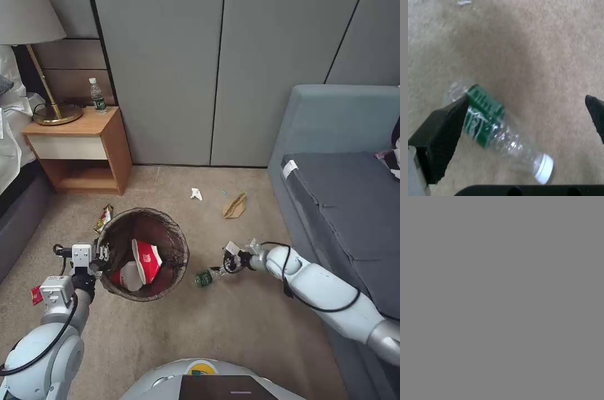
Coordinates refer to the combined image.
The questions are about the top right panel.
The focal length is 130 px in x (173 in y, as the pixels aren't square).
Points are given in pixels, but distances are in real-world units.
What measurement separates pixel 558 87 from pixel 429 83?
0.264 meters

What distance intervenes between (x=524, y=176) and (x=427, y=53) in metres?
0.284

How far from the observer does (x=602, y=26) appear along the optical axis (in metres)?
0.295

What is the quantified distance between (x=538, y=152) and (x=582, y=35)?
225 mm

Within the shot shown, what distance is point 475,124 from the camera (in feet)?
0.668

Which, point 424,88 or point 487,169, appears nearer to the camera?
point 487,169

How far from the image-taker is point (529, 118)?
24.8 centimetres

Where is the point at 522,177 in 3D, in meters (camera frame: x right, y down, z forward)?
(0.027, 0.100, 0.221)

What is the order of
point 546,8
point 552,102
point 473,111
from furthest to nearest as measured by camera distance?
point 546,8
point 552,102
point 473,111

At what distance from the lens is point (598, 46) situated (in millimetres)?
280

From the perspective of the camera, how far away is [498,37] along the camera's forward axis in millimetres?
308

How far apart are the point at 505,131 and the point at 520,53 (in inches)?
5.40

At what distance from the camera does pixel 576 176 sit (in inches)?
8.40

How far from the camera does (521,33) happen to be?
306 millimetres

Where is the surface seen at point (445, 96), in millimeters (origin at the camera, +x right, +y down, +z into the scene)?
(-121, -2, 275)

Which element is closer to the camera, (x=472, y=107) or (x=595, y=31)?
(x=472, y=107)

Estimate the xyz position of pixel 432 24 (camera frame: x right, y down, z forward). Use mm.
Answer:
(-177, -133, 334)

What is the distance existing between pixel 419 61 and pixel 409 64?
2.2cm

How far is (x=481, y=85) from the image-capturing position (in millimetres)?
276

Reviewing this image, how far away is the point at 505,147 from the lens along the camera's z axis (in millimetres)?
226

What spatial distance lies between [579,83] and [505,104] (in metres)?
0.153

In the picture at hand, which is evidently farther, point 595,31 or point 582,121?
point 595,31

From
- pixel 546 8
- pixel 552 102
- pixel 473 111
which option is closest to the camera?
pixel 473 111
